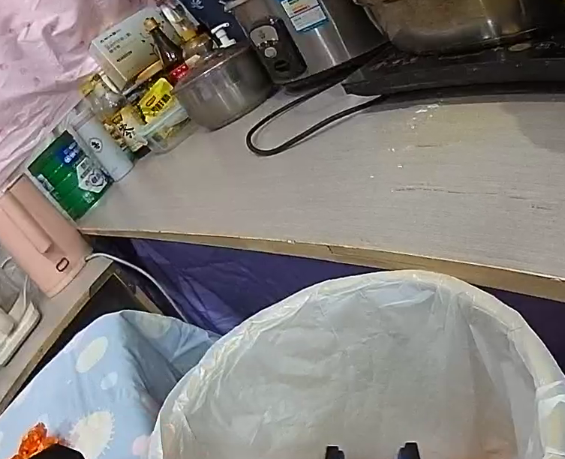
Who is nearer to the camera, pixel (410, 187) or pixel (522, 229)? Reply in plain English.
Pixel (522, 229).
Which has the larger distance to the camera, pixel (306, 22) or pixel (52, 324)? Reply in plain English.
That would be pixel (52, 324).
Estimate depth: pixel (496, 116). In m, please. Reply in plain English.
Maybe 0.361 meters.
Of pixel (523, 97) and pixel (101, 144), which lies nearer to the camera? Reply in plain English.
The nearer one is pixel (523, 97).
